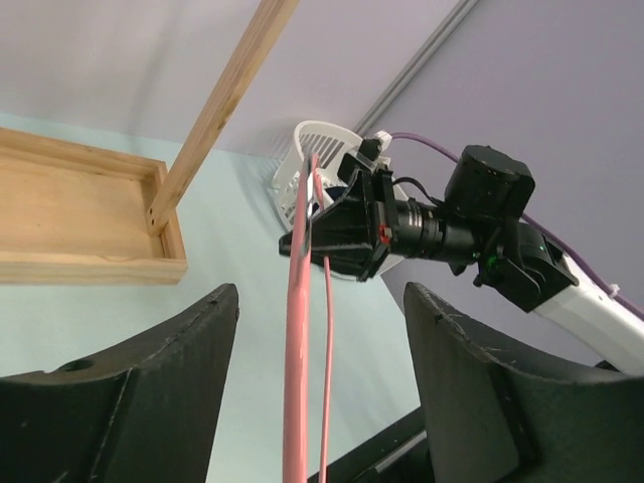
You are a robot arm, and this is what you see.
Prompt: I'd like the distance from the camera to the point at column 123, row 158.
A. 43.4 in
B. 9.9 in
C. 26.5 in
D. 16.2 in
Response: C. 26.5 in

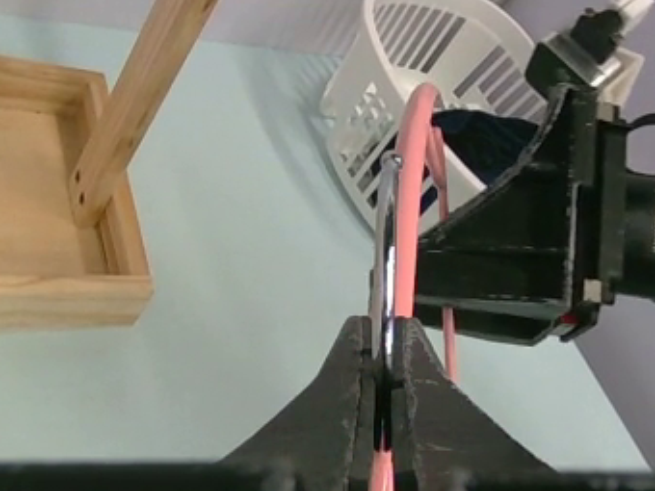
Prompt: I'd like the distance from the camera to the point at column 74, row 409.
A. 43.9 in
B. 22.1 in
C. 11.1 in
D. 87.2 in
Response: B. 22.1 in

